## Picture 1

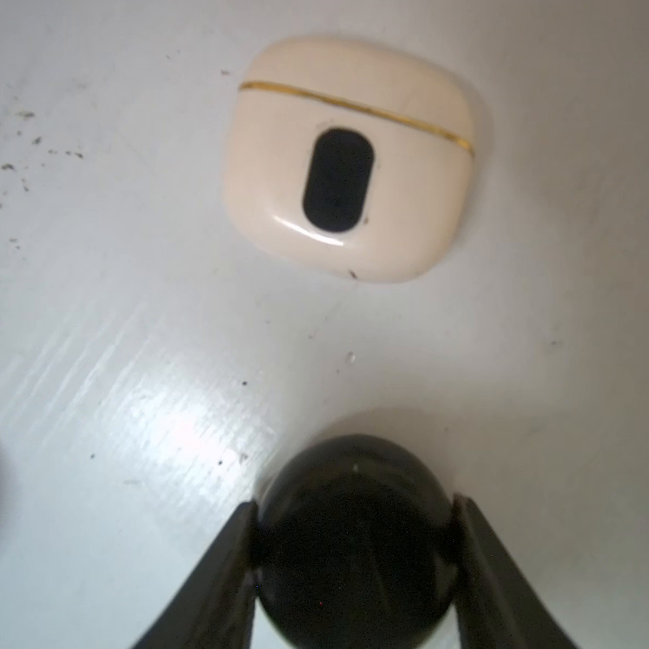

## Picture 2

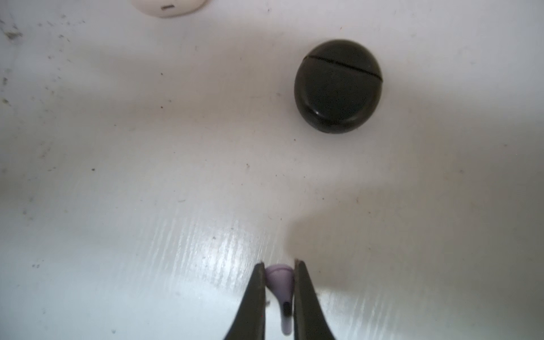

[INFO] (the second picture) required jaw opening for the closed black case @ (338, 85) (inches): 2
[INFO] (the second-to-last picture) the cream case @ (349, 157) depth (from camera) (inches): 3
